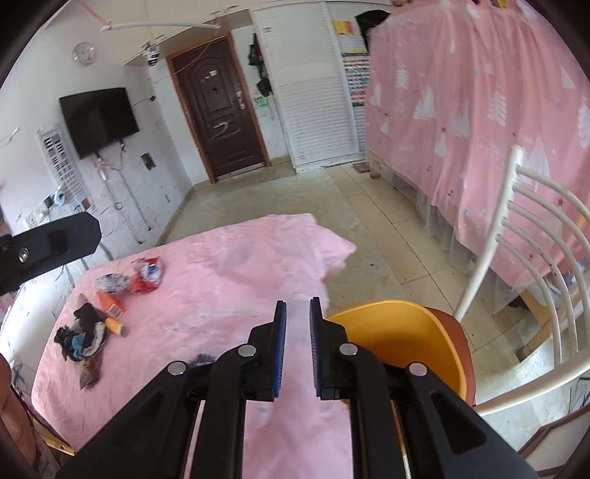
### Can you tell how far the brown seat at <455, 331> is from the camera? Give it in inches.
16.8 in.

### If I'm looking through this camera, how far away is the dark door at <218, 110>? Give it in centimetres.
239.6 cm, roughly.

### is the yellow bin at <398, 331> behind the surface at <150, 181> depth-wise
No

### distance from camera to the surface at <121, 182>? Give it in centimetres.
That's 141.8 cm.

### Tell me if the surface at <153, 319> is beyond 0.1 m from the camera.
Yes

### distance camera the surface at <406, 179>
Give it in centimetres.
Looks like 140.3 cm.

